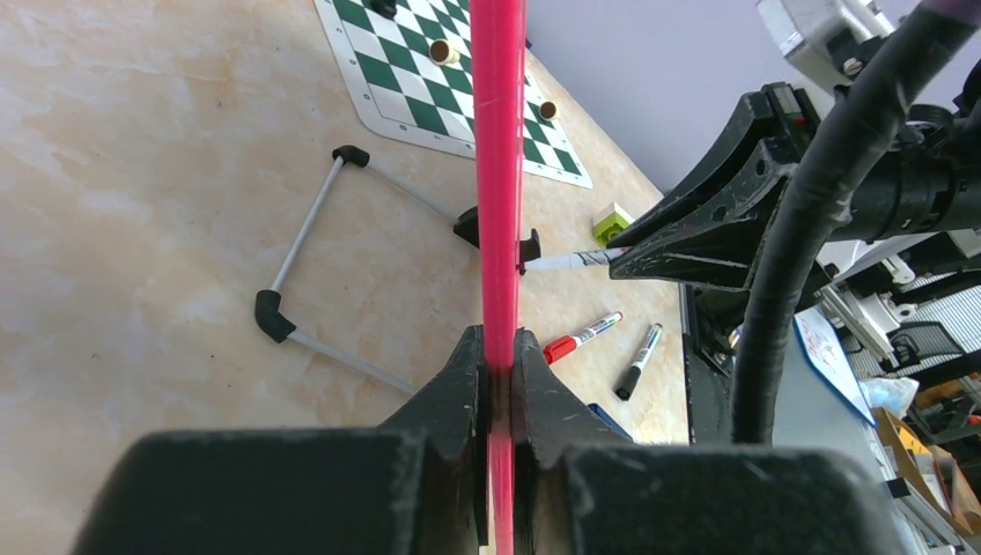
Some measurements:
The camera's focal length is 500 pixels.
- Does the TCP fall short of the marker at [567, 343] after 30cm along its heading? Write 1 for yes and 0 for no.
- 0
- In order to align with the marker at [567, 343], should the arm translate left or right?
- Right.
